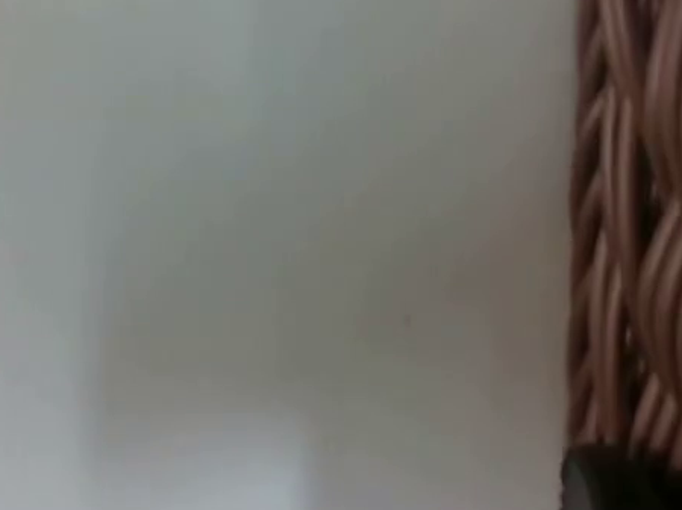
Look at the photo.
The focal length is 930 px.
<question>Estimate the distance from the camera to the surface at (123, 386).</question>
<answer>The estimated depth of the surface at (123, 386) from the camera is 13.0 cm.</answer>
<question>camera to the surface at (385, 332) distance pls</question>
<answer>Along the camera's viewing axis, the surface at (385, 332) is 14.2 cm out.</answer>
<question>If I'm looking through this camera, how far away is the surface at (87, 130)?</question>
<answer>The distance from the camera to the surface at (87, 130) is 12.1 cm.</answer>
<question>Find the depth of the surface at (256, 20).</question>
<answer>The camera's distance to the surface at (256, 20) comes out to 12.5 cm.</answer>
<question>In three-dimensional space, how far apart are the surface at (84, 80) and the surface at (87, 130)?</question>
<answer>The vector from the surface at (84, 80) to the surface at (87, 130) has a length of 0.6 cm.</answer>
